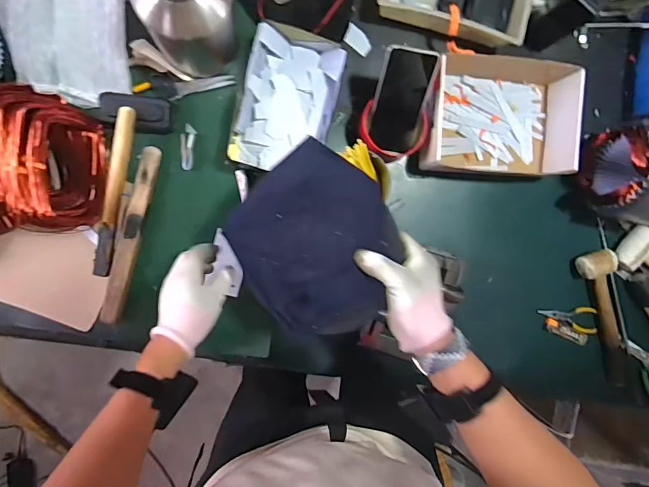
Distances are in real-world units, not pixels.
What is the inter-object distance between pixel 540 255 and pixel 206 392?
1.27m

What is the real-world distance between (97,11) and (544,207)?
0.81m

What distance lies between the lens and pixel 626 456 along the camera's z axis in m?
1.21

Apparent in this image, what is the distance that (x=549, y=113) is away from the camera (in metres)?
0.72

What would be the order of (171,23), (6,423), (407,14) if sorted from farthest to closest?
(6,423), (407,14), (171,23)

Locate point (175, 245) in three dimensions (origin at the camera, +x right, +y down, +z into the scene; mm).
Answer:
(-249, 4, 673)

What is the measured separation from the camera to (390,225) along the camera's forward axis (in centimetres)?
46.5

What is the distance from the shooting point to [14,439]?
4.552 ft

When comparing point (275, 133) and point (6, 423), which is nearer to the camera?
point (275, 133)

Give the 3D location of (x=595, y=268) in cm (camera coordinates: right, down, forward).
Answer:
(47.8, 4.3, 71.0)

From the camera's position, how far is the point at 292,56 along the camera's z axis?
2.118 ft

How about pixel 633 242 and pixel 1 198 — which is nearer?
pixel 1 198

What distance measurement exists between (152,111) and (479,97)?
0.55 m

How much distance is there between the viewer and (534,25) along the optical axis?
708 mm

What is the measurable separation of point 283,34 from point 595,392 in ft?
2.82

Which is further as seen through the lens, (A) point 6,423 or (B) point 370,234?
(A) point 6,423

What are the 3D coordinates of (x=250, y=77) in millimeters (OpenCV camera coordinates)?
(-113, -252, 612)

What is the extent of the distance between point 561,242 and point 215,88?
2.229 ft

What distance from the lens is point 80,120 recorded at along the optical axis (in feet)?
1.90

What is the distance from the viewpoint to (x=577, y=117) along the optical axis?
655 millimetres

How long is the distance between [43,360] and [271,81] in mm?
1358

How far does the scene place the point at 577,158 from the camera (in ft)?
2.13

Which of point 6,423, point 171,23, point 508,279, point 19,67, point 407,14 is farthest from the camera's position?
point 6,423
